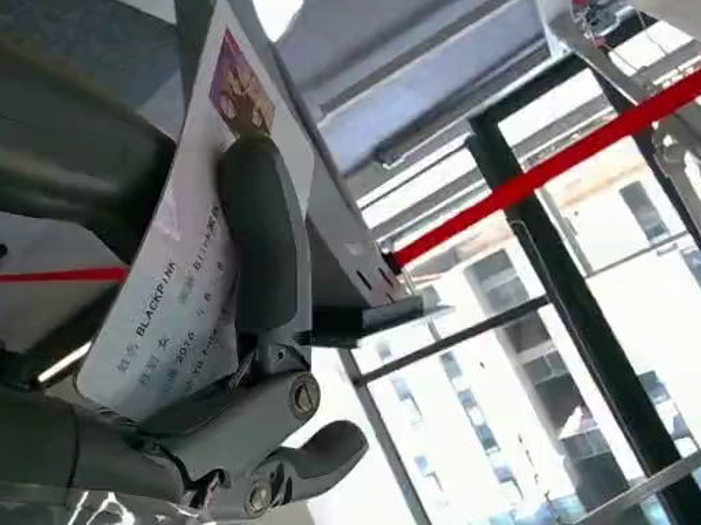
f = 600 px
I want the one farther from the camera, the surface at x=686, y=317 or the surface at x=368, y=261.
The surface at x=686, y=317.
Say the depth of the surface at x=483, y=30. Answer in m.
2.65 m.
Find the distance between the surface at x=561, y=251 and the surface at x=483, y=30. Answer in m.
1.20 m.
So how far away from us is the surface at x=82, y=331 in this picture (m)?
3.46 m.
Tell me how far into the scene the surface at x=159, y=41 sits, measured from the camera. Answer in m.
1.65 m.
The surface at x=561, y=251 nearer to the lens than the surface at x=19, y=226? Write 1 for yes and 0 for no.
0
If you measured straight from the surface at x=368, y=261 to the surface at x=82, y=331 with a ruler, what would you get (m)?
2.80 m.
